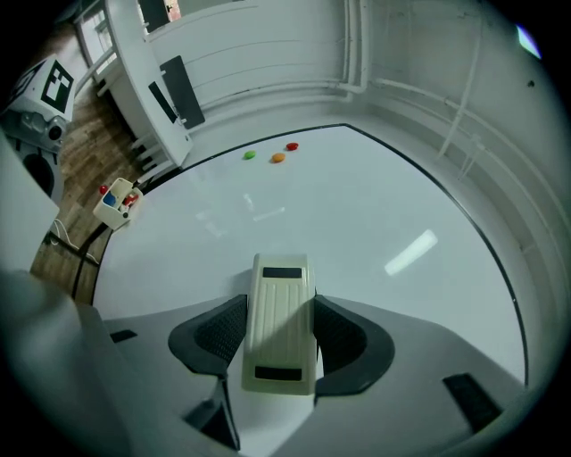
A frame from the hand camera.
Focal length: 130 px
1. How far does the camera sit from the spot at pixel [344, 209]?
Around 17.4 centimeters.
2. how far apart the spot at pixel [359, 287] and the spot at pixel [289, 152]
29.5 centimeters
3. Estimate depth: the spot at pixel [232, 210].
Roughly 20.1 centimeters.
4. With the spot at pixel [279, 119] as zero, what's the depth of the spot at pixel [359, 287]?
-132.9 centimeters, approximately.
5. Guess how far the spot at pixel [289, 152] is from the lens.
It's about 28.6 centimeters away.
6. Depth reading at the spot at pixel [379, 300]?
The depth is 10.6 centimeters.
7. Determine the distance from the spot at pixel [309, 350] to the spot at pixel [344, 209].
It's about 16.3 centimeters.
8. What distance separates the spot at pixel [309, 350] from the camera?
Roughly 7.4 centimeters.
